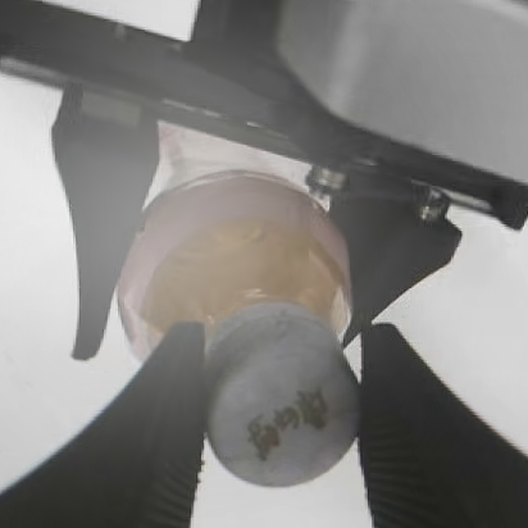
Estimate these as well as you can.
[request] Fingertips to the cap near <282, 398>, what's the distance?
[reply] 1.3 cm
